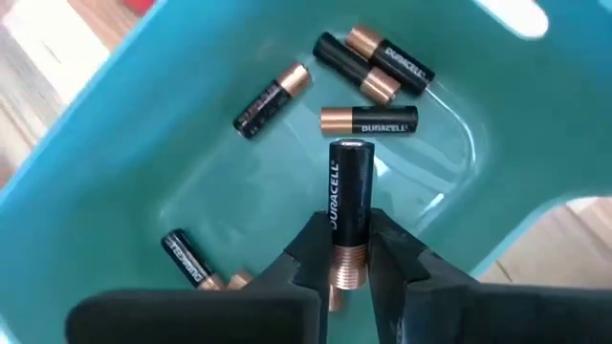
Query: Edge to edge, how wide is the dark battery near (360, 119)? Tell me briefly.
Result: The width of the dark battery near (360, 119) is 0.5 in.
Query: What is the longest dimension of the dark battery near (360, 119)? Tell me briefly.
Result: The longest measurement of the dark battery near (360, 119) is around 1.9 in.
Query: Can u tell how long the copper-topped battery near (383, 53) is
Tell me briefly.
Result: Measured end to end, the copper-topped battery near (383, 53) is approximately 1.9 in.
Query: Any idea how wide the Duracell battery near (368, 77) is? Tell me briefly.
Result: The true width of the Duracell battery near (368, 77) is 0.5 in.
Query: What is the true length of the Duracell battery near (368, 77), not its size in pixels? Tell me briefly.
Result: The overall length of the Duracell battery near (368, 77) works out to 1.9 in.
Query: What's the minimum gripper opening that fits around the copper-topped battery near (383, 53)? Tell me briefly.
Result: For the copper-topped battery near (383, 53), the width is 0.5 in.
